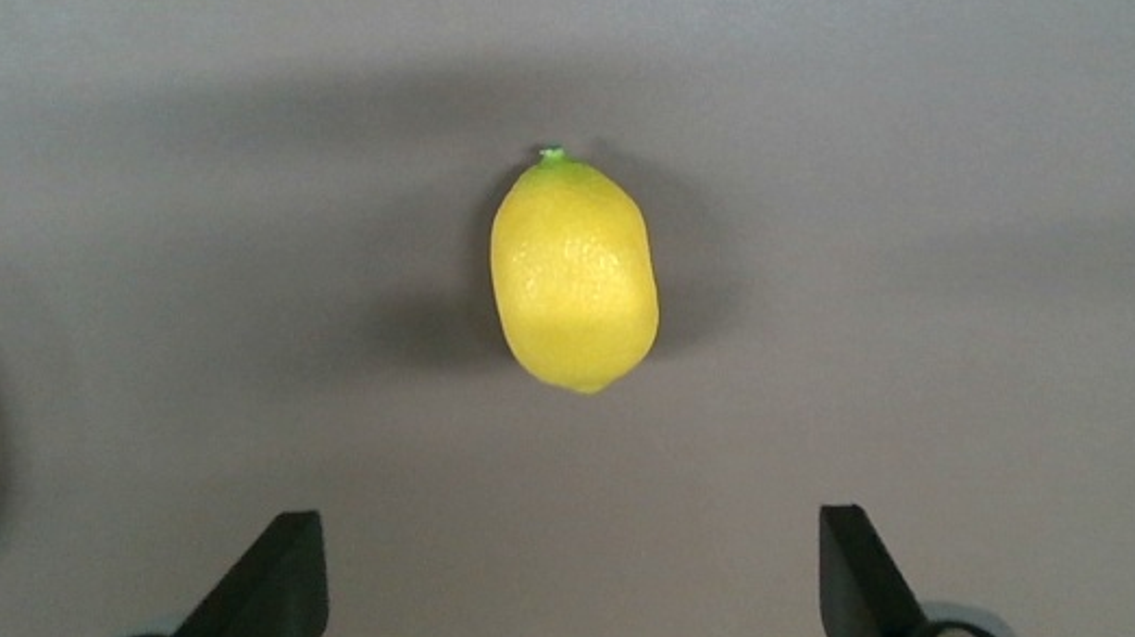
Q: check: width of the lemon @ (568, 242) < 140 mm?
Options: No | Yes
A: Yes
